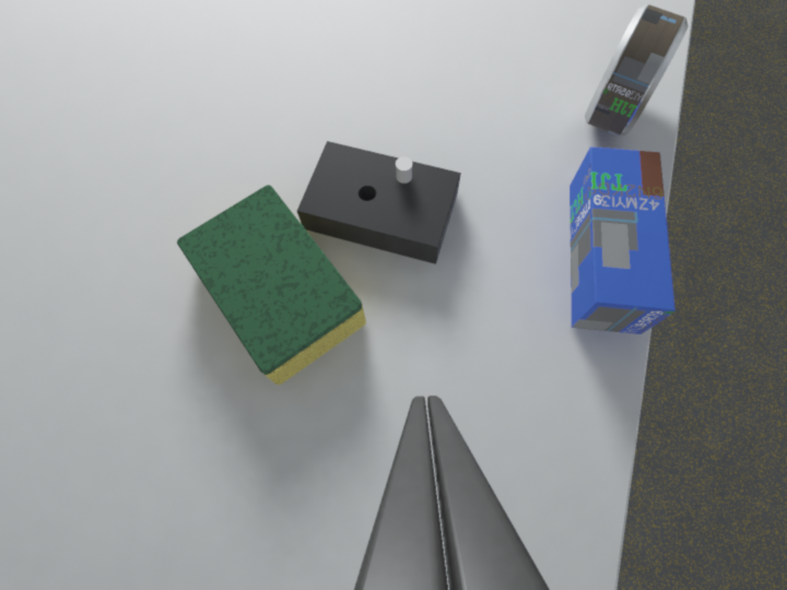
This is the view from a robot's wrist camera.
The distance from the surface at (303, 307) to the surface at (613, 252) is 8 in.
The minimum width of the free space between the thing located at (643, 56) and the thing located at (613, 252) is 1 in.
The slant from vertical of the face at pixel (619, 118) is 2°.
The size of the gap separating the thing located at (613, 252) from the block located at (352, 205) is 3 in.
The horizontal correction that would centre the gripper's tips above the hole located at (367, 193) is 7 in.
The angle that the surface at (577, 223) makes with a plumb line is 0°.
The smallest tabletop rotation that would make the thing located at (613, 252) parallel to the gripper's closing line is 82°.
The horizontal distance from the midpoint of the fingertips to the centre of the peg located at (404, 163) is 7 in.
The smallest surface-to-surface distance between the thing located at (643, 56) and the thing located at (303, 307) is 9 in.
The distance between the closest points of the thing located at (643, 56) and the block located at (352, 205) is 4 in.
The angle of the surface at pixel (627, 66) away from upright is 46°.
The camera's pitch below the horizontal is 68°.
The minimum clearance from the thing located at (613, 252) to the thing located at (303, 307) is 6 in.
